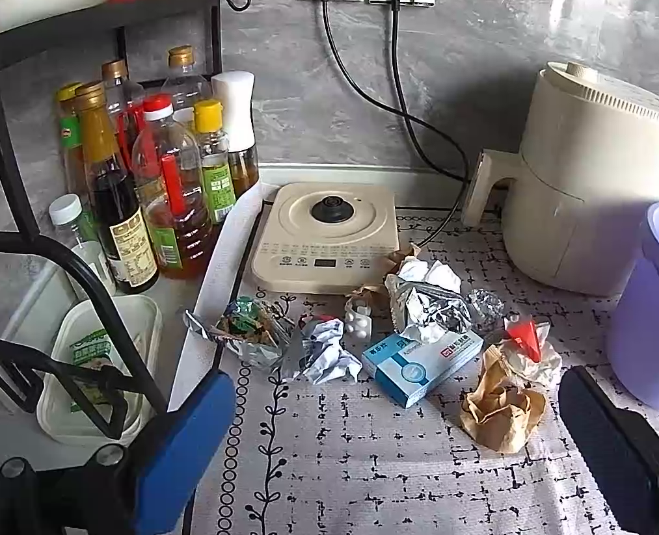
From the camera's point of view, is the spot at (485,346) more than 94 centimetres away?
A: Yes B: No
B
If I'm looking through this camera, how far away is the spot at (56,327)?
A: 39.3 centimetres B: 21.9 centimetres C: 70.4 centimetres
A
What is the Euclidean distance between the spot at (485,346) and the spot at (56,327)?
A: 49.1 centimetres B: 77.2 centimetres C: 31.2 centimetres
A
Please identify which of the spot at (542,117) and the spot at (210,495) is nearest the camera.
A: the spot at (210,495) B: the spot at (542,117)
A
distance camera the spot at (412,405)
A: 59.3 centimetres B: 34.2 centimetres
B
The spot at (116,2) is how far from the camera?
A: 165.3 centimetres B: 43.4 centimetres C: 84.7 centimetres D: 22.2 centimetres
D
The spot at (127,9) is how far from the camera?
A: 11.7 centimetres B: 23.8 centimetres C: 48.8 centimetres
B
